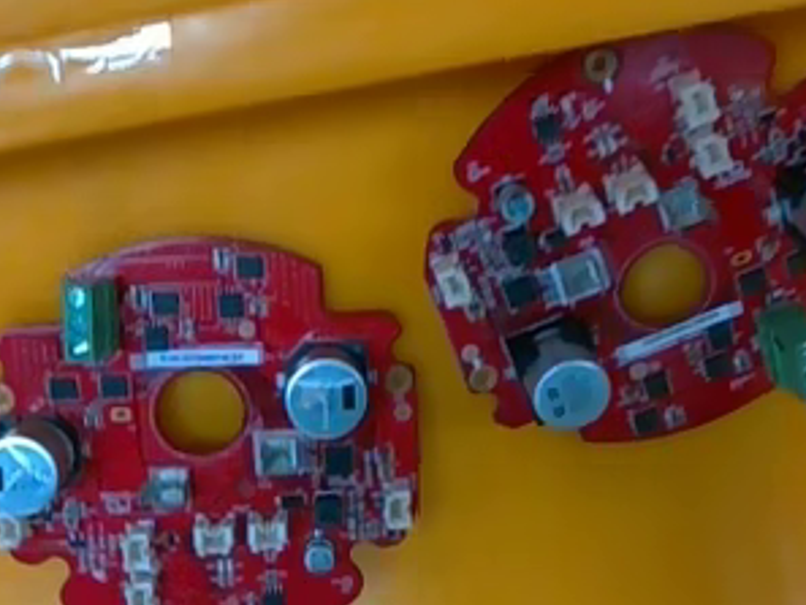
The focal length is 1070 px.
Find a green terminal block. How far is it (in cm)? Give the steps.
Position in the image: (90, 318)
Edge pixels: (90, 280), (90, 362)
Size in pixels = 362 - 280 = 82 px
Physical size ≈ 1.6 cm
Distance from the camera = focal length * physical size / size in pixels = 1070 * 1.6 / 82 = 20.9 cm
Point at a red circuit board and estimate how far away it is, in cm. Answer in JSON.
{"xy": [251, 318], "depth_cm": 22.5}
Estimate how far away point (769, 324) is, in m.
0.224
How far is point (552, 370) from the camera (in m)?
0.207
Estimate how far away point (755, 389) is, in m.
0.233
